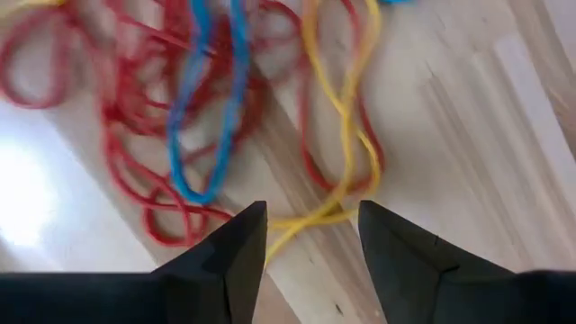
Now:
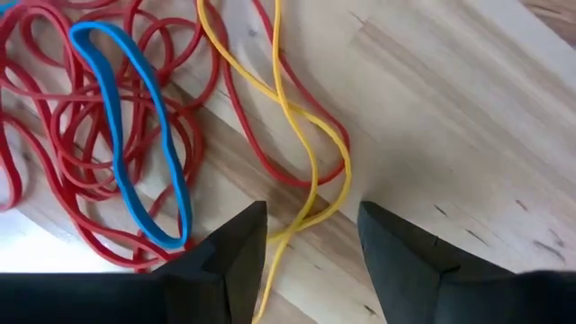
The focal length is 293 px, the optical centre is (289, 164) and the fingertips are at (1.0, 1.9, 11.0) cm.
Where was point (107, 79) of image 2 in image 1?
[204, 34]
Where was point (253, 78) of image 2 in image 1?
[327, 84]
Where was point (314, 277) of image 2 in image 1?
[305, 269]
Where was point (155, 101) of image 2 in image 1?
[236, 70]
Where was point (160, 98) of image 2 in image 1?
[243, 70]
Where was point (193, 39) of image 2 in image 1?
[290, 29]
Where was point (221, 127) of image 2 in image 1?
[279, 112]
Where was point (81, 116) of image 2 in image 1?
[155, 53]
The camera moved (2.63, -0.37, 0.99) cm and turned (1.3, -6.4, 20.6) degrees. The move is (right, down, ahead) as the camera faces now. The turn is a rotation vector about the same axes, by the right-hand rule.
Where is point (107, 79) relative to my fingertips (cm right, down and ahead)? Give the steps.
Same point in image 1: (204, 34)
Lens distortion: small
With the camera's turn undone = (204, 34) rotated by (-1.3, 6.4, -20.6) degrees = (201, 77)
Shift in x = 201 - 107 = 94 px
Pixels from centre = 201 - 289 = -88 px
Depth = (focal length * move right - pixels from centre * move ahead) / shift = (293 * 2.63 - (-88) * 0.99) / 94 = (770.59 - (-87.12)) / 94 = 857.71 / 94 = 9.1 cm
Right of the camera = (x - centre x) * depth / focal length = (107 - 289) * 9.1 / 293 = -5.7 cm
Down from the camera = (y - centre y) * depth / focal length = (79 - 164) * 9.1 / 293 = -2.6 cm
From the fingertips = (right, down, depth) - fingertips = (-5.7, -2.6, 9.1) - (1.0, 1.9, 11.0) = (-6.7, -4.5, -1.9) cm
Would closing now pinch that exact spot? no
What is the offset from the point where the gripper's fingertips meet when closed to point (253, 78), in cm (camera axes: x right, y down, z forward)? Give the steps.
Same point in image 1: (327, 84)
Lens distortion: small
With the camera's turn undone = (327, 84) rotated by (-1.3, 6.4, -20.6) degrees = (330, 76)
Shift in x = 330 - 253 = 77 px
Pixels from centre = 330 - 289 = 41 px
Depth = (focal length * move right - pixels from centre * move ahead) / shift = (293 * 2.63 - 41 * 0.99) / 77 = (770.59 - 40.59) / 77 = 730 / 77 = 9.5 cm
Right of the camera = (x - centre x) * depth / focal length = (253 - 289) * 9.5 / 293 = -1.2 cm
Down from the camera = (y - centre y) * depth / focal length = (78 - 164) * 9.5 / 293 = -2.8 cm
From the fingertips = (right, down, depth) - fingertips = (-1.2, -2.8, 9.5) - (1.0, 1.9, 11.0) = (-2.2, -4.7, -1.5) cm
Would closing now pinch that exact spot? no
